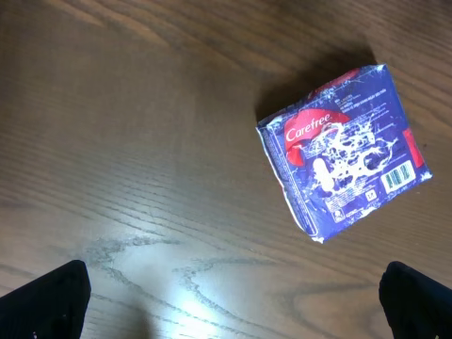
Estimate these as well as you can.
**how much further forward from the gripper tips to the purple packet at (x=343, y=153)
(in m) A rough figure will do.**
0.17 m more.

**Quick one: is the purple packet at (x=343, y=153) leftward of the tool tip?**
No

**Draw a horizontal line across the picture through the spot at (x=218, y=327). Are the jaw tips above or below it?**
In the picture, the jaw tips are above the spot at (x=218, y=327).

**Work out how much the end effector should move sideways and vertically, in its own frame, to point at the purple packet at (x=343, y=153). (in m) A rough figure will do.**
It's 0.09 m right and 0.03 m down in the gripper's frame.

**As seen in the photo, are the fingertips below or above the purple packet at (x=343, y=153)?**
In the photo, the fingertips are below the purple packet at (x=343, y=153).

